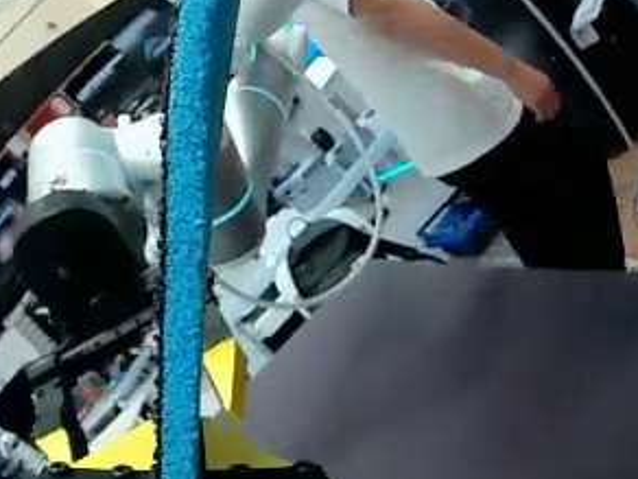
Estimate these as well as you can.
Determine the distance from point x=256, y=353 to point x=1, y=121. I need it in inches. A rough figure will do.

198 inches

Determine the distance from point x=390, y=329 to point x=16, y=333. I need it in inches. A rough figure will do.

240 inches

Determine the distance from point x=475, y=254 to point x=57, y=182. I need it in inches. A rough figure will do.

88 inches

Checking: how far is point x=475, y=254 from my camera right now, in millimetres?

2309 millimetres

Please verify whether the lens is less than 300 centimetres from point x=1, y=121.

no

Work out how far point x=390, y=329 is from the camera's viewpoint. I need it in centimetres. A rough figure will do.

69 centimetres

